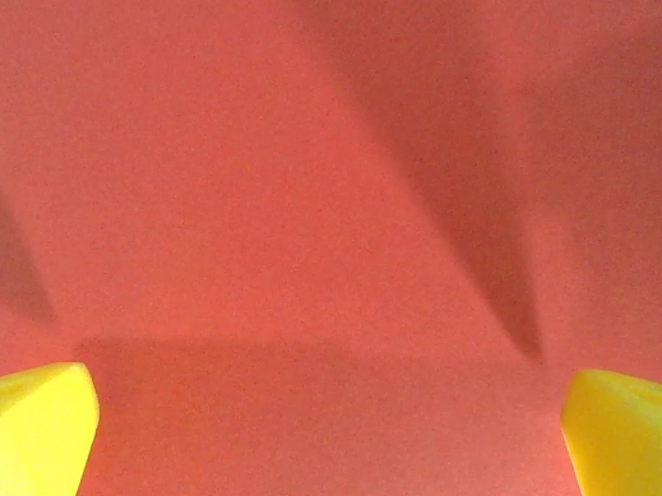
what is distance of the spot at pixel (24, 200) to the camera
[a] 1.5 inches
[b] 0.9 inches
[c] 2.3 inches
[d] 3.8 inches
-> [d] 3.8 inches
The spot at pixel (413, 221): more than 6 inches from the lens or not?
[a] No
[b] Yes
-> [a] No
Would the spot at pixel (35, 184) be more than 7 inches from the camera in this shot?
[a] Yes
[b] No
-> [b] No
Along the viewing direction, how far away is the spot at pixel (462, 117)?
[a] 3.7 inches
[b] 2.1 inches
-> [a] 3.7 inches
From the camera, how far is the spot at pixel (318, 142)?
[a] 0.5 inches
[b] 0.9 inches
[c] 3.7 inches
[d] 1.8 inches
-> [c] 3.7 inches
Between the spot at pixel (413, 221) and the spot at pixel (461, 279), what's the distance?
[a] 1.2 inches
[b] 0.6 inches
-> [b] 0.6 inches
